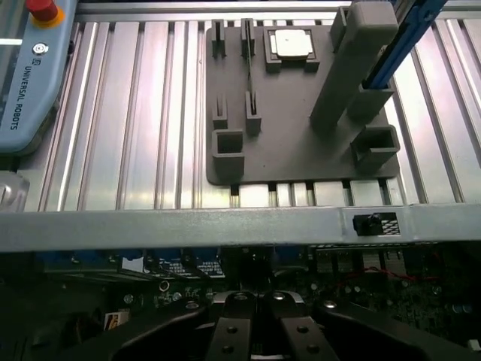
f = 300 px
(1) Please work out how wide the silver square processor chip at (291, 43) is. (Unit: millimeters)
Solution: Approximately 49 mm.
